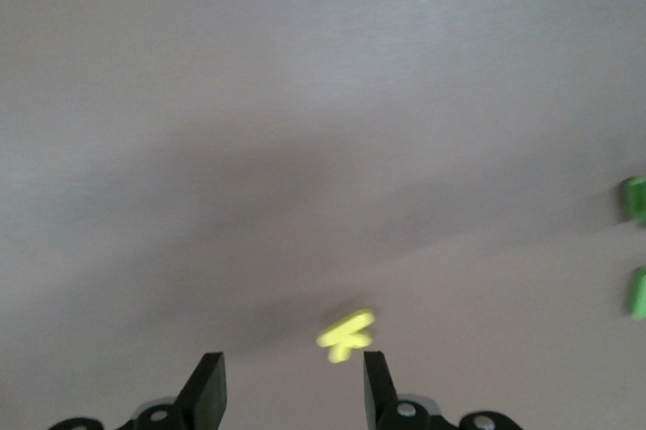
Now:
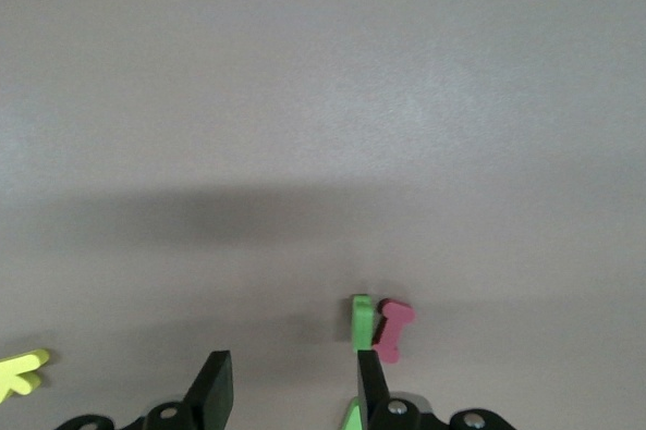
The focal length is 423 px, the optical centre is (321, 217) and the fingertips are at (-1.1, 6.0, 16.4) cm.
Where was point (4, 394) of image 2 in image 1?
[344, 351]
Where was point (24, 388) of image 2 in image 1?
[357, 343]
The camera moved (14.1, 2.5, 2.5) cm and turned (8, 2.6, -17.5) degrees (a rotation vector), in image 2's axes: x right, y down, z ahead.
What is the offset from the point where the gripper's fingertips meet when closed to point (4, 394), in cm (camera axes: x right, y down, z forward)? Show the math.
In image 1: (344, 351)
Lens distortion: small
With the camera's turn undone = (344, 351) rotated by (-8, -2.6, 17.5) degrees = (273, 416)
Parallax in x = 273 - 4 = 269 px
Pixels from centre = 273 - 321 = -48 px
Depth = (focal length * move right - pixels from centre * move ahead) / parallax = (423 * 14.1 - (-48) * 2.5) / 269 = (5964.3 - (-120)) / 269 = 6084.3 / 269 = 22.6 cm
Right of the camera ≈ -17.1 cm
Down from the camera ≈ 9.6 cm
From the fingertips = (right, down, depth) - fingertips = (-17.1, 9.6, 22.6) - (-1.1, 6.0, 16.4) = (-16.0, 3.6, 6.2) cm
Between the fingers? no
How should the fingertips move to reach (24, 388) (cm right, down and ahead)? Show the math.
In image 1: (357, 343)
Lens distortion: small
With the camera's turn undone = (357, 343) rotated by (-8, -2.6, 17.5) degrees = (289, 412)
Parallax in x = 289 - 24 = 265 px
Pixels from centre = 289 - 321 = -32 px
Depth = (focal length * move right - pixels from centre * move ahead) / parallax = (423 * 14.1 - (-32) * 2.5) / 265 = (5964.3 - (-80)) / 265 = 6044.3 / 265 = 22.8 cm
Right of the camera ≈ -16.2 cm
Down from the camera ≈ 9.3 cm
From the fingertips = (right, down, depth) - fingertips = (-16.2, 9.3, 22.8) - (-1.1, 6.0, 16.4) = (-15.1, 3.3, 6.4) cm
Between the fingers? no
